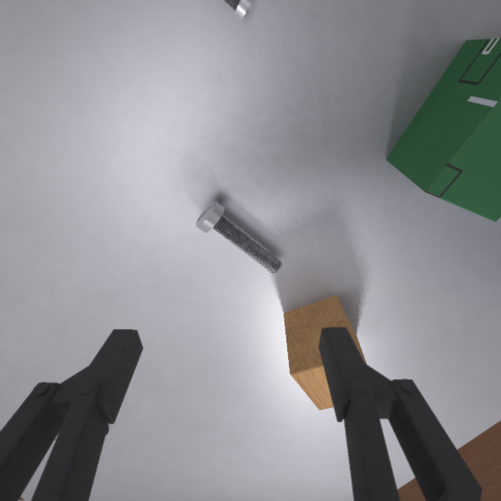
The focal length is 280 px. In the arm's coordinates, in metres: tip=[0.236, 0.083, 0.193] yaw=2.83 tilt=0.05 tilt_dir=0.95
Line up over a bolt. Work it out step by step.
Bolt: pixel (235, 236)
Spot straight below the gripper: (240, 217)
Error right in the image ~ -0.003 m
Error up in the image ~ -0.007 m
Image right, in the arm's axes = (cos(yaw), sin(yaw)) = (cos(2.83), sin(2.83)) = (-0.952, 0.307)
Image up, in the arm's axes = (-sin(yaw), cos(yaw)) = (-0.307, -0.952)
Move = error right * image right + error up * image up = -0.003 * (-0.952, 0.307) + (-0.007) * (-0.307, -0.952) = (0.005, 0.006) m
Target = tip + move = (0.236, 0.083) + (0.005, 0.006) = (0.241, 0.089) m
Length of the move = sqrt(0.005**2 + 0.006**2) = 0.008 m
Lined up already (within 0.02 m)? 0.008 < 0.02, so yes
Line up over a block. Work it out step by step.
Block: pixel (306, 345)
Spot straight below the gripper: (240, 217)
Error right in the image ~ 0.053 m
Error up in the image ~ -0.096 m
Image right, in the arm's axes = (cos(yaw), sin(yaw)) = (cos(2.83), sin(2.83)) = (-0.952, 0.307)
Image up, in the arm's axes = (-sin(yaw), cos(yaw)) = (-0.307, -0.952)
Move = error right * image right + error up * image up = 0.053 * (-0.952, 0.307) + (-0.096) * (-0.307, -0.952) = (-0.021, 0.108) m
Target = tip + move = (0.236, 0.083) + (-0.021, 0.108) = (0.215, 0.191) m
Length of the move = sqrt((-0.021)**2 + 0.108**2) = 0.110 m
Lined up already (within 0.02 m)? 0.110 >= 0.02, so no
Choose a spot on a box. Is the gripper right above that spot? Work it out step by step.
Box: pixel (459, 133)
Spot straight below the gripper: (240, 217)
Error right in the image ~ 0.106 m
Error up in the image ~ 0.068 m
Image right, in the arm's axes = (cos(yaw), sin(yaw)) = (cos(2.83), sin(2.83)) = (-0.952, 0.307)
Image up, in the arm's axes = (-sin(yaw), cos(yaw)) = (-0.307, -0.952)
Move = error right * image right + error up * image up = 0.106 * (-0.952, 0.307) + 0.068 * (-0.307, -0.952) = (-0.122, -0.032) m
Target = tip + move = (0.236, 0.083) + (-0.122, -0.032) = (0.114, 0.051) m
Length of the move = sqrt((-0.122)**2 + (-0.032)**2) = 0.126 m
Lined up (within 0.02 m)? 0.126 >= 0.02, so no
